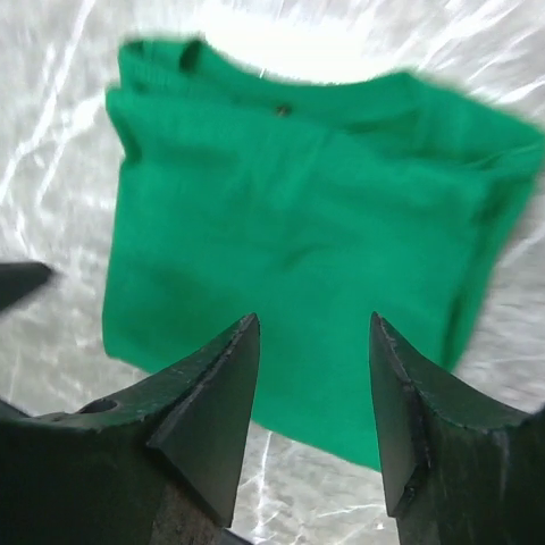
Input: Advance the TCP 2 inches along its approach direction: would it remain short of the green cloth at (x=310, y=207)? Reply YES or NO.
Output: YES
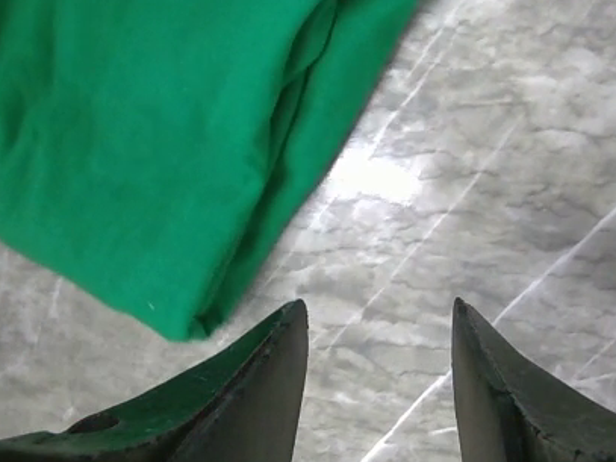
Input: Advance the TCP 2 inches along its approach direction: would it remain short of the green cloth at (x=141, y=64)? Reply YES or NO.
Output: YES
